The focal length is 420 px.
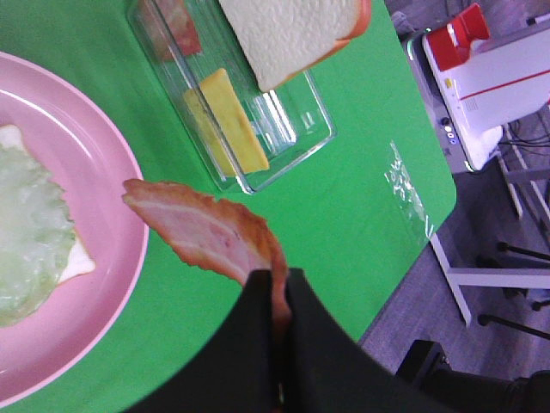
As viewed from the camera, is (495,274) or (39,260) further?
(495,274)

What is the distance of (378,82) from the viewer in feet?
1.869

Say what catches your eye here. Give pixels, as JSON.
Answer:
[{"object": "bacon strip", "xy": [207, 231]}]

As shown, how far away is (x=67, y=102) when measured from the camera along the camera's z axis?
0.286 m

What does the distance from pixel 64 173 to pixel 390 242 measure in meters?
0.391

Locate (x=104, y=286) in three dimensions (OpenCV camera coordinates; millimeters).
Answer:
(-116, 67, 293)

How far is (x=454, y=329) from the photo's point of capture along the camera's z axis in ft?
6.268

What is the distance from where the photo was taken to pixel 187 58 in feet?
1.253

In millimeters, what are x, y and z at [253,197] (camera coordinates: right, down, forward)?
(-20, 9, 406)

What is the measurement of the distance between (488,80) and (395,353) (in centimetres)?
111.7

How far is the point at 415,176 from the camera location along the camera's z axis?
1.962 ft

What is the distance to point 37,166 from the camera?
0.878 ft

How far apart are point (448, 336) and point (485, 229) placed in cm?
67.7

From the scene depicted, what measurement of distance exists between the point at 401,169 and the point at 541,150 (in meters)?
2.735

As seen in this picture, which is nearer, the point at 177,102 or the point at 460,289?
the point at 177,102

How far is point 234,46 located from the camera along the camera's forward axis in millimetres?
416

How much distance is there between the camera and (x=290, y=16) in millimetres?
371

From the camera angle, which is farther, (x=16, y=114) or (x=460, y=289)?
(x=460, y=289)
